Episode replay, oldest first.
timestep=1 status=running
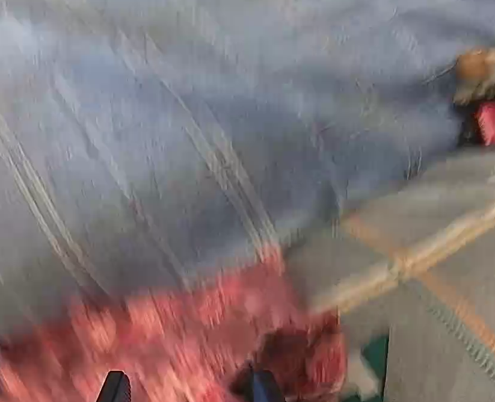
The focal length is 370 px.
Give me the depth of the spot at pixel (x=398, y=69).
around 0.314m
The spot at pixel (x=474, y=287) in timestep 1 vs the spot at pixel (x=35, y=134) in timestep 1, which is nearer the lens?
the spot at pixel (x=474, y=287) in timestep 1
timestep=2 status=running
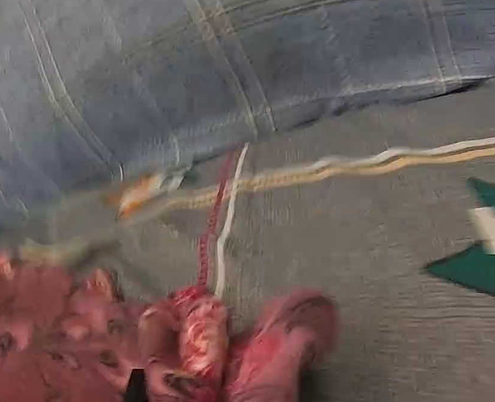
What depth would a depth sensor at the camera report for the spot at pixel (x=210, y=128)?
around 0.299m
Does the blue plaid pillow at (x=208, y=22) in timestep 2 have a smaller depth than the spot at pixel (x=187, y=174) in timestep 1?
yes
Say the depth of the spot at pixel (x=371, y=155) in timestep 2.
around 0.217m
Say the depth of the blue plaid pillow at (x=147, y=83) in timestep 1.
around 0.287m
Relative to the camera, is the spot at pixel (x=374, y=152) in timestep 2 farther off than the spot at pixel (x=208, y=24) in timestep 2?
no
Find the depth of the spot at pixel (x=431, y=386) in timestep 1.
around 0.143m
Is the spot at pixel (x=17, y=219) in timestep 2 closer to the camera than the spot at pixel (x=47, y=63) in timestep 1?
no
